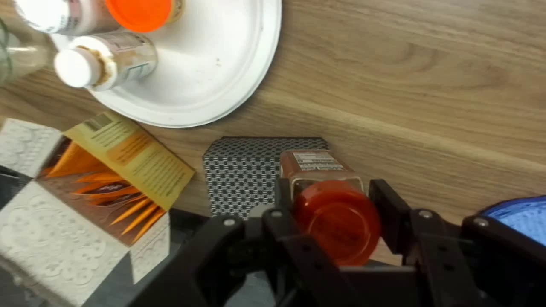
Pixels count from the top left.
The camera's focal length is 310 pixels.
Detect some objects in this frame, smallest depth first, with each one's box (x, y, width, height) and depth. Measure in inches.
1. orange capped bottle: [280, 150, 100, 116], 5.6 in
2. clear glass jar: [281, 150, 82, 50], 7.1 in
3. white capped spice bottle: [15, 0, 106, 36], 8.8 in
4. white capped spice bottle: [54, 32, 104, 59], 9.4 in
5. clear glass jar: [0, 15, 54, 69], 11.1 in
6. black and white patterned box: [203, 137, 125, 81], 11.4 in
7. white plate: [90, 0, 192, 128], 12.0 in

